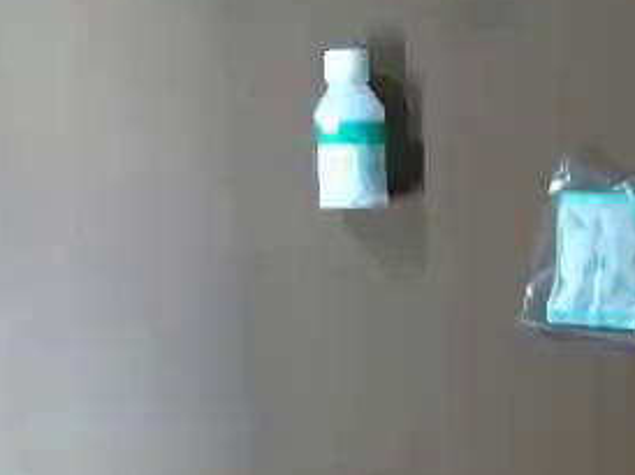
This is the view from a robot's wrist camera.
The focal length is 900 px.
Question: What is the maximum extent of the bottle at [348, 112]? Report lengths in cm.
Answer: 9.9

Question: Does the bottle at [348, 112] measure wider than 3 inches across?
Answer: no

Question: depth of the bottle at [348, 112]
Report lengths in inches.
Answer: 22.1

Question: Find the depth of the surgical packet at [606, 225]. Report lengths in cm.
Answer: 60.2

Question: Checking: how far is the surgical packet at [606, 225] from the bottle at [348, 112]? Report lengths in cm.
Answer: 18.7

